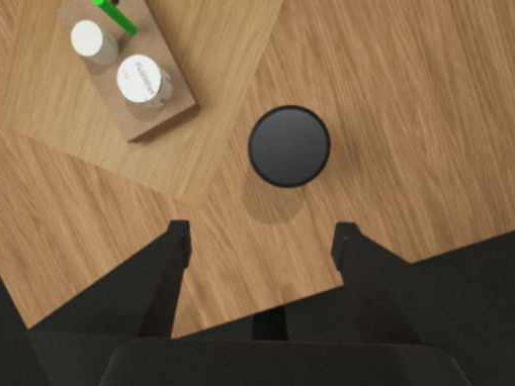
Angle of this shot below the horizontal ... 83 deg
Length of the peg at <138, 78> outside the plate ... 39 mm
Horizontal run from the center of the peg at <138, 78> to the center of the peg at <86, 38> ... 66 mm
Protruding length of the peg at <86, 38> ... 34 mm
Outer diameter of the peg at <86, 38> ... 32 mm
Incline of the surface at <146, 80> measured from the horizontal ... 0 deg
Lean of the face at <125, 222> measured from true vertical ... 90 deg
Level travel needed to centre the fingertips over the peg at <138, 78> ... 167 mm
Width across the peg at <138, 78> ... 43 mm
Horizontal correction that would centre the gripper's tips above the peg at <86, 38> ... 233 mm
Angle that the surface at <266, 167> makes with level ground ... 1 deg
